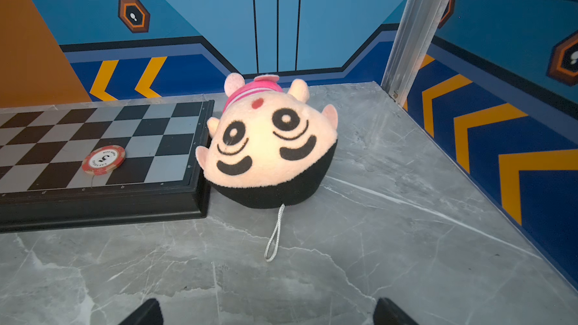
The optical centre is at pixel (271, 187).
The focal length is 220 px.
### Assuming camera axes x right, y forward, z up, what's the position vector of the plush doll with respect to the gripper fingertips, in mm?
(-1, 71, 65)

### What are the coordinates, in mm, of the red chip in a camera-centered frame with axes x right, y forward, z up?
(-165, 221, 25)

